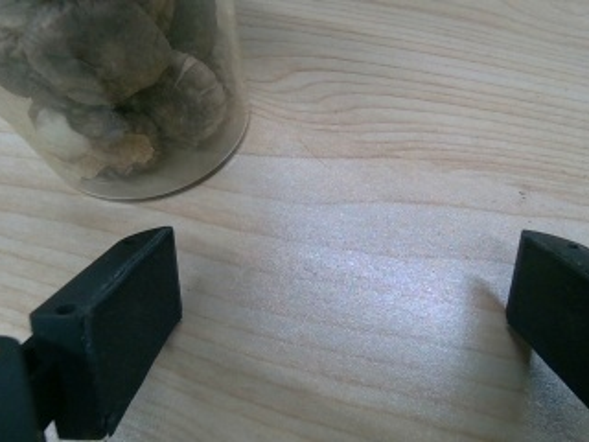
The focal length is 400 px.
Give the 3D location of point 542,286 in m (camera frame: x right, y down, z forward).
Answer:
(0.047, 0.012, 0.074)

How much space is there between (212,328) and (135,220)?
0.040 meters

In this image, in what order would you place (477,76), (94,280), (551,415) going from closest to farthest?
(94,280), (551,415), (477,76)

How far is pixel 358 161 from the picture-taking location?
0.399 ft

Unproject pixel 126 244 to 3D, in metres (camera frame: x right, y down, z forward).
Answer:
(-0.032, 0.004, 0.077)

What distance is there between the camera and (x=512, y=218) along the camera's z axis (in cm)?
11.0

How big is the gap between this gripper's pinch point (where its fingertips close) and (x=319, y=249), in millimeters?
8

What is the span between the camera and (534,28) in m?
0.151

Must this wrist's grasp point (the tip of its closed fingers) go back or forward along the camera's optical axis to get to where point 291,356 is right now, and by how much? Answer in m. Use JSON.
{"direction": "back", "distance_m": 0.018}

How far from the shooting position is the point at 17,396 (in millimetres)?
49

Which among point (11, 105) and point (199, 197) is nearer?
point (11, 105)

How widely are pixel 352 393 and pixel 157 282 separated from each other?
0.049 meters

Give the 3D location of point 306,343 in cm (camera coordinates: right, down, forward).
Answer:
(0.3, 2.9, 9.5)

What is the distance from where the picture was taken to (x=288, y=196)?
11.6 centimetres

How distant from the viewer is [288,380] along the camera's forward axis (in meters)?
0.091

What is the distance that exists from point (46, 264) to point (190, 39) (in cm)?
6.9

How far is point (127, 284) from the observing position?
67 millimetres

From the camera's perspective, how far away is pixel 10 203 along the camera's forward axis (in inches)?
4.63

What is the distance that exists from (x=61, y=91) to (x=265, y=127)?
61 millimetres

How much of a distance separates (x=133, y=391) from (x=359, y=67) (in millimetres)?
122

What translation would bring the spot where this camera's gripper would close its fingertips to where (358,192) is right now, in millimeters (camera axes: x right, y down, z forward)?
(6, -15, 4)

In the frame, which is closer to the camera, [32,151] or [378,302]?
[378,302]

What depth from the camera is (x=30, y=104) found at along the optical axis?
87 millimetres

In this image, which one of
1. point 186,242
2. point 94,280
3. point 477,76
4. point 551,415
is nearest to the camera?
point 94,280

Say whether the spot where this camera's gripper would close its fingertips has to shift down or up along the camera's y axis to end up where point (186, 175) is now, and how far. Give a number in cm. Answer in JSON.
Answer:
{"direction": "up", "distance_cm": 1.9}

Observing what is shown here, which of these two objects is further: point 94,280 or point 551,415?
point 551,415

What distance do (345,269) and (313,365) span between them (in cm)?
2.5
